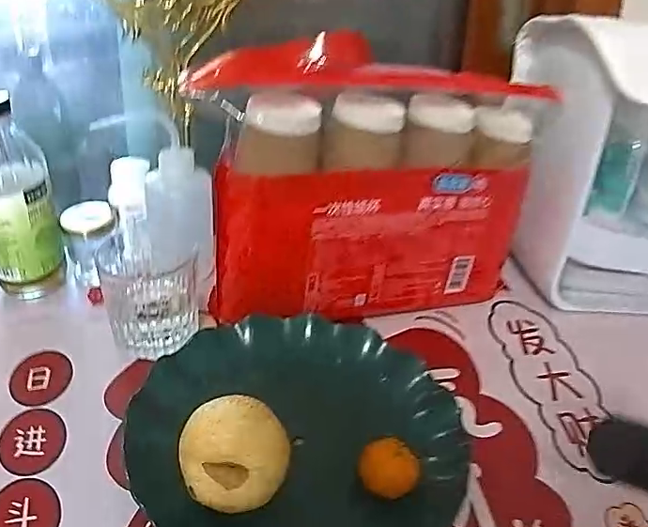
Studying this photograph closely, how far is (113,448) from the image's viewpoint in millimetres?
373

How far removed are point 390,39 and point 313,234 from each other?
0.902 ft

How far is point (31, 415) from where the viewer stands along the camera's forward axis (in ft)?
1.270

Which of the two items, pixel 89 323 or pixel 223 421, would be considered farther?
pixel 89 323

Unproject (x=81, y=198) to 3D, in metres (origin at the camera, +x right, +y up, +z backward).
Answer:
(-0.246, 0.076, -0.562)

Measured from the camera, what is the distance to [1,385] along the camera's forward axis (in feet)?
1.341

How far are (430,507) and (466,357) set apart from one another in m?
0.177

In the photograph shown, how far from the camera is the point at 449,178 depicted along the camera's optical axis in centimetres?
45.5

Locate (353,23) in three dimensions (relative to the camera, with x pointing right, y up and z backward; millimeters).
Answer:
(38, 251, -564)

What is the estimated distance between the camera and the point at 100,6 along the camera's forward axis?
1.609 feet

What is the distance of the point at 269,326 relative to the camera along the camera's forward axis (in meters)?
0.461

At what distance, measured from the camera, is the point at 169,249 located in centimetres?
48.4

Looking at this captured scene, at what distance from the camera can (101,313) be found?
494 mm

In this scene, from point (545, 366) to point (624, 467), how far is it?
37.5 centimetres

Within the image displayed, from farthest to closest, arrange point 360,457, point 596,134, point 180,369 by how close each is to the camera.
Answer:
point 596,134 > point 180,369 > point 360,457

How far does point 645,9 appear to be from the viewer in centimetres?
57.0

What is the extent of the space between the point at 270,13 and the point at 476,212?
274mm

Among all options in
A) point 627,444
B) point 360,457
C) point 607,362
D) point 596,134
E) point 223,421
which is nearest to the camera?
point 627,444

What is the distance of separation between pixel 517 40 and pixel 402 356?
34.7 cm

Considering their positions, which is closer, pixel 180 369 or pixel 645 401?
pixel 180 369

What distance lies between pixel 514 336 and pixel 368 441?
20.9 centimetres

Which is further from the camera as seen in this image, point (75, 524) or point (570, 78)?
point (570, 78)

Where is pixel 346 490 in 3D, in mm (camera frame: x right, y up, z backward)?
(17, -147, -358)
